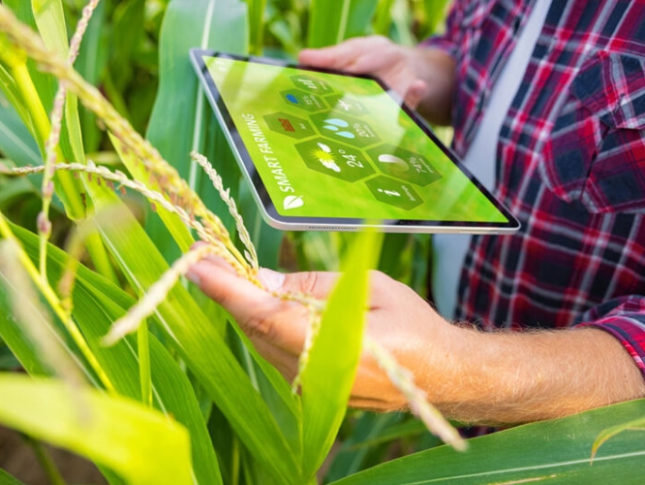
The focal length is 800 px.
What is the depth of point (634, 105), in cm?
61.7
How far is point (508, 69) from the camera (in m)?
0.742
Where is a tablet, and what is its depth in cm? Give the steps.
Position in the image: (339, 151)
Opposite edges: (194, 64), (513, 230)
Span in pixels = sqrt((513 - 194)**2 + (230 - 64)**2) = 360 px
True span ~ 24.9 cm
Depth = focal length * true span / span in pixels = 800 * 24.9 / 360 = 55.3 cm
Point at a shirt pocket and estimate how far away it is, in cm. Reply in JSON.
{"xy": [619, 133], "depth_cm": 63.1}
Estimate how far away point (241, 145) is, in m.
0.520
